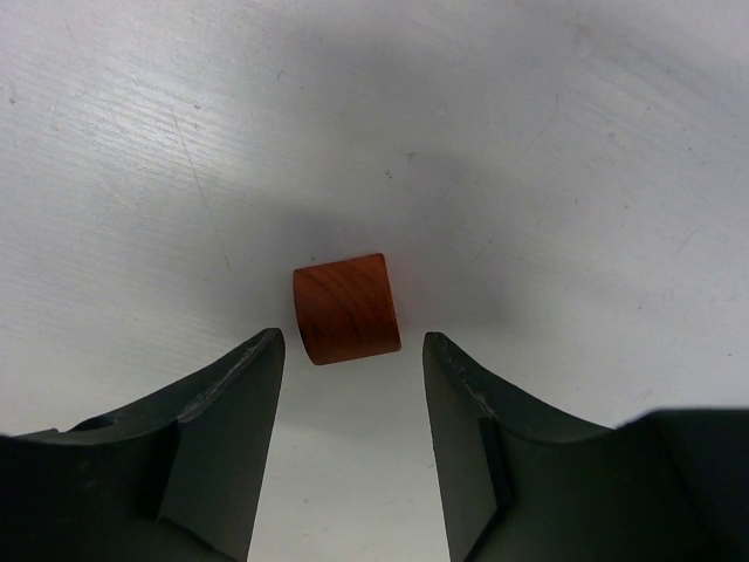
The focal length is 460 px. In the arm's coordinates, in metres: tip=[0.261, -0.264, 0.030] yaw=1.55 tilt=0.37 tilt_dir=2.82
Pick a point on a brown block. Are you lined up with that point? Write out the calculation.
Brown block: at (344, 307)
Where the gripper would land: (353, 340)
Error right in the picture ≈ -0.003 m
Error up in the picture ≈ 0.013 m
Picture right, in the arm's axes = (cos(yaw), sin(yaw)) = (cos(1.55), sin(1.55)) = (0.021, 1.000)
Picture up, in the arm's axes = (-sin(yaw), cos(yaw)) = (-1.000, 0.021)
Move = error right * picture right + error up * picture up = -0.003 * (0.021, 1.000) + 0.013 * (-1.000, 0.021) = (-0.013, -0.003) m
Goal = tip + move = (0.261, -0.264) + (-0.013, -0.003) = (0.248, -0.267) m
Length of the move = sqrt((-0.013)^2 + (-0.003)^2) = 0.013 m
Lined up (within 0.02 m)? 0.013 < 0.02, so yes
